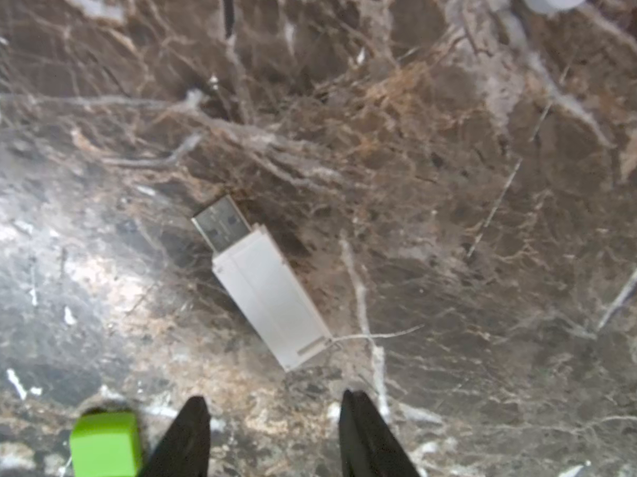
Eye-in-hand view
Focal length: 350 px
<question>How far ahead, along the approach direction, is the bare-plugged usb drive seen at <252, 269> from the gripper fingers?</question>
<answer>approximately 0.018 metres</answer>
